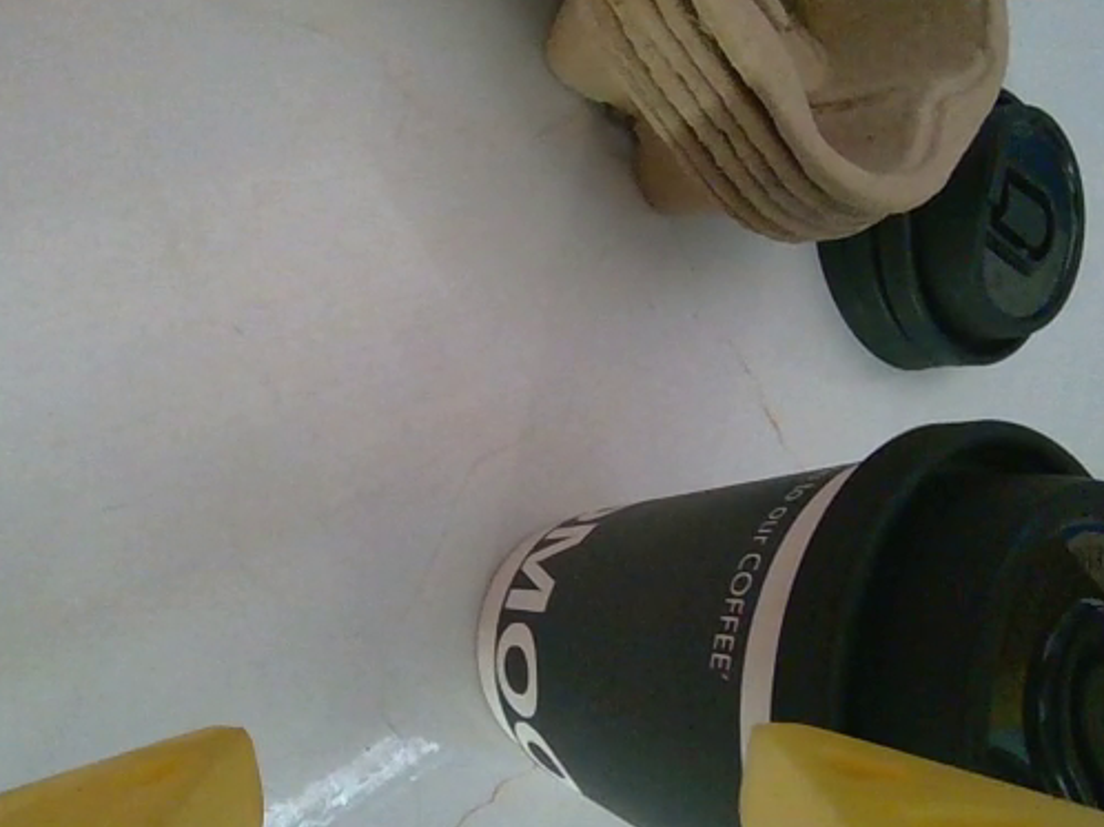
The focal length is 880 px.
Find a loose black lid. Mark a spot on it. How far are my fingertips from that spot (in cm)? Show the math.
Where the fingertips would meet: pixel (501, 769), depth ≈ 9.4 cm
Loose black lid: pixel (958, 247), depth ≈ 25.3 cm
Forward = object depth − fingertip depth = 25.3 − 9.4 = 15.9 cm
Right of the fingertips ≈ 13.6 cm
Down from the fingertips ≈ -9.3 cm
Distance = √(forward² + right² + down²) = √(15.9² + 13.6² + (-9.3)²) = 22.9 cm
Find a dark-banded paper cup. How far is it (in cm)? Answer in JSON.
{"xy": [663, 635], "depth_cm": 14.1}
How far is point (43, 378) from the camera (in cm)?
16.5
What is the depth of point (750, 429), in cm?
25.9
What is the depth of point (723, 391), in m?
0.255
